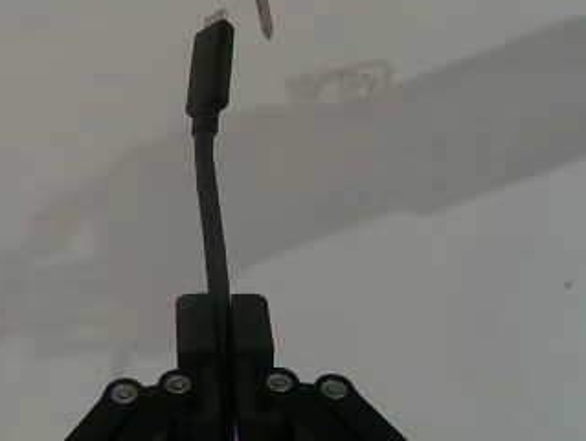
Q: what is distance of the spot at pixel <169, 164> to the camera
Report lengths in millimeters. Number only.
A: 328
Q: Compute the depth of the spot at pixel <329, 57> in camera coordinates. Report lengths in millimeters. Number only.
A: 343
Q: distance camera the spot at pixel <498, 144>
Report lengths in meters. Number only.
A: 0.304
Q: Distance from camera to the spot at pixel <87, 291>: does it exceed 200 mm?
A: yes
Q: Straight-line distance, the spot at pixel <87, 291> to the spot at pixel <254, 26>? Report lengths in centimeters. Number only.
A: 15.7
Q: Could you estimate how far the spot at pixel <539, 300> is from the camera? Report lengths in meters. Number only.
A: 0.268
